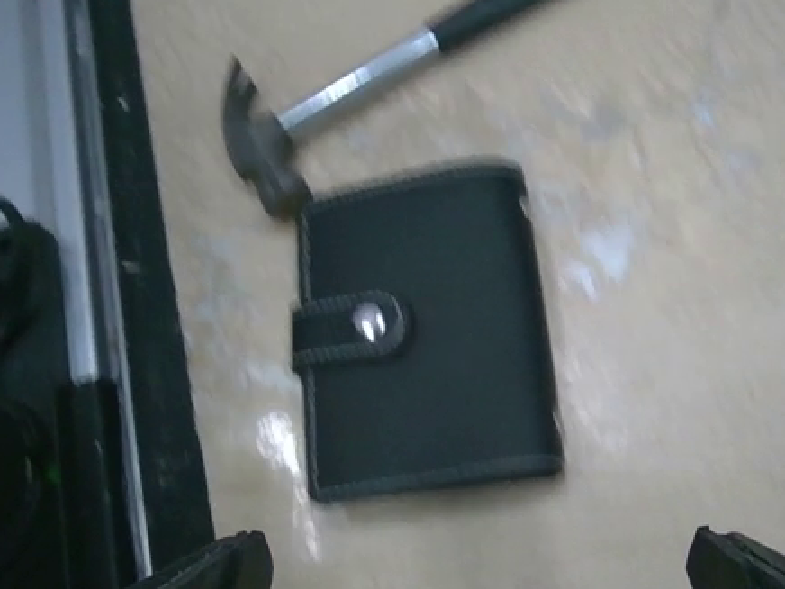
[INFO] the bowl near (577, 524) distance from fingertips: no bowl in this image
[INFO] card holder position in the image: (429, 334)
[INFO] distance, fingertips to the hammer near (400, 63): 21.3 cm
